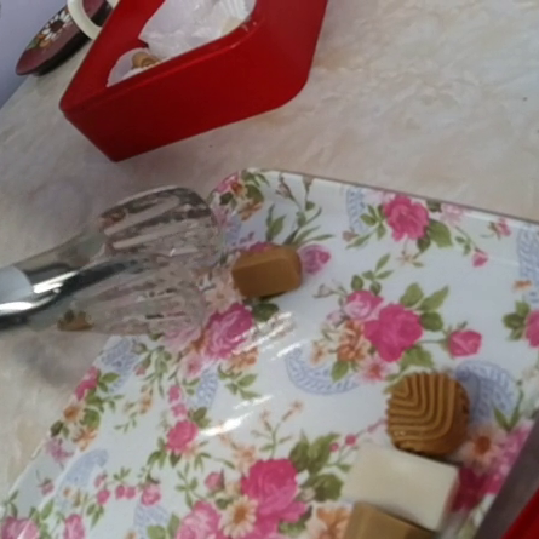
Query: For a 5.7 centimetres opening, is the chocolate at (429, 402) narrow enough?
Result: yes
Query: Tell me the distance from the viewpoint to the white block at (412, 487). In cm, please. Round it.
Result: 19 centimetres
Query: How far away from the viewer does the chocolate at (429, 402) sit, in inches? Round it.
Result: 8 inches
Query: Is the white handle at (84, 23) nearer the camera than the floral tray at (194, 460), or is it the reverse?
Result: the floral tray
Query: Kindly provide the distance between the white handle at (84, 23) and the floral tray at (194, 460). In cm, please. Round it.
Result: 50 centimetres
